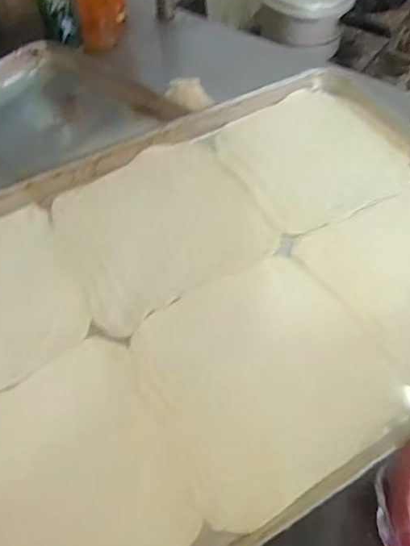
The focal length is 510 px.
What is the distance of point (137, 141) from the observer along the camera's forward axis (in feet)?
1.87

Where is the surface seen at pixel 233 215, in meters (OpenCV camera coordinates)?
(0.030, -0.059, 0.521)

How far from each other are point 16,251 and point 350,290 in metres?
0.32

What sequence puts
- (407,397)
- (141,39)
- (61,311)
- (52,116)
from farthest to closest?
(141,39)
(52,116)
(61,311)
(407,397)

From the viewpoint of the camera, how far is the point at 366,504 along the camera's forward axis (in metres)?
1.18

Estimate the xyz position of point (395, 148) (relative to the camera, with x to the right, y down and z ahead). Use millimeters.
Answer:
(218, -142, 570)

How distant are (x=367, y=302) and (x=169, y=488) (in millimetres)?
232

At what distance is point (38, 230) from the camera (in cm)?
51.3

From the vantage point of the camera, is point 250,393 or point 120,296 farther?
point 120,296

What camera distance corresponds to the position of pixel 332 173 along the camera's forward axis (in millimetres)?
553

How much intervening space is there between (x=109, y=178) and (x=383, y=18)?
147.2 centimetres

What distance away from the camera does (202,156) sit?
0.57 metres

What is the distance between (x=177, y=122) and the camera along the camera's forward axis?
0.58 m

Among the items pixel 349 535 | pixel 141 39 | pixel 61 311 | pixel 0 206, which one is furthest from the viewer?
pixel 349 535

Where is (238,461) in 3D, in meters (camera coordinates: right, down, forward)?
(0.025, 0.143, 0.387)

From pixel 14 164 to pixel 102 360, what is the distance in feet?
1.21

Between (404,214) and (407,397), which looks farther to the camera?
(404,214)

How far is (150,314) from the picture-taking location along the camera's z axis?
1.512 ft

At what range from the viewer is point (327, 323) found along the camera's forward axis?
0.45 metres

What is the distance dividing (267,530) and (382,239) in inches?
11.57

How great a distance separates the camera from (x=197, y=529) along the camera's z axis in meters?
0.37

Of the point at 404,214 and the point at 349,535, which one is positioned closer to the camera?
the point at 404,214

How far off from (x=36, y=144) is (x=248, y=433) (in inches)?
19.64
